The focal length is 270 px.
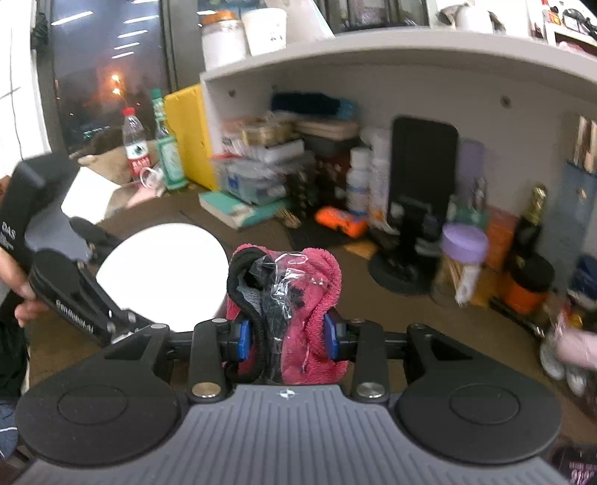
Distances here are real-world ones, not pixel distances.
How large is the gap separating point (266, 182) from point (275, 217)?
0.058 meters

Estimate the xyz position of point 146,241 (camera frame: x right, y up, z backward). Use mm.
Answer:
(-136, 2, -241)

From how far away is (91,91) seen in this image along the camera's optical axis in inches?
27.84

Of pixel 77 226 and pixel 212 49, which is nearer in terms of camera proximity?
pixel 77 226

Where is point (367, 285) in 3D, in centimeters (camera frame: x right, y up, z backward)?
(8.1, -4.4, -28.0)

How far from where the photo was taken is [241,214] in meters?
0.397

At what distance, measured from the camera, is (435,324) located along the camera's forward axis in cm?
22.1

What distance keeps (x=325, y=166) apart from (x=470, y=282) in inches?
10.77

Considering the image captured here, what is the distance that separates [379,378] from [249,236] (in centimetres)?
33.4

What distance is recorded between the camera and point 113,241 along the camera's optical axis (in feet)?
0.821

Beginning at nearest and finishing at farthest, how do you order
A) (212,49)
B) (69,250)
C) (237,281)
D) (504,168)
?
(237,281) → (69,250) → (504,168) → (212,49)

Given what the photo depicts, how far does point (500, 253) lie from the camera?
25.5 cm

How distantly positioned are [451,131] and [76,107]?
3.656 feet

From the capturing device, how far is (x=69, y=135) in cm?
72.3

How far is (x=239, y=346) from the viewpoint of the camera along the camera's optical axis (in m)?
0.089

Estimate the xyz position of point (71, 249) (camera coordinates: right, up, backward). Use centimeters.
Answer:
(-19.0, -0.5, -18.9)

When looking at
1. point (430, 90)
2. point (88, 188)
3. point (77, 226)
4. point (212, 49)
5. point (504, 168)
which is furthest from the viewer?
point (88, 188)

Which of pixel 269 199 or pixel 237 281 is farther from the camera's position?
pixel 269 199

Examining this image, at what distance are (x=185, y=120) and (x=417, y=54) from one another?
469 mm

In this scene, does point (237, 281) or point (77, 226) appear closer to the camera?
point (237, 281)

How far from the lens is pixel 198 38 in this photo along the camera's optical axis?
842mm

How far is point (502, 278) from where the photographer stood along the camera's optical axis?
9.84 inches

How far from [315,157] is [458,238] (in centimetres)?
26.4
